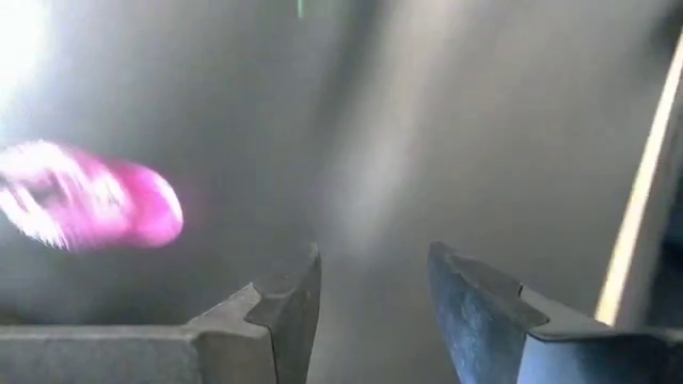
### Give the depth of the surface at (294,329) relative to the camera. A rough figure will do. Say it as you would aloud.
Seventy-two millimetres

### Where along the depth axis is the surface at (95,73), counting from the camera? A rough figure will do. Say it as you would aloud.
Two hundred forty-five millimetres

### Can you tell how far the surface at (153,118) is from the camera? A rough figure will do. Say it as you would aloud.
Two hundred forty-six millimetres

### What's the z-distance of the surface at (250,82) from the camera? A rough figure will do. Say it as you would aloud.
Two hundred fifty-four millimetres

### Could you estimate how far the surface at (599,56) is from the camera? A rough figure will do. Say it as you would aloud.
Two hundred eighty millimetres

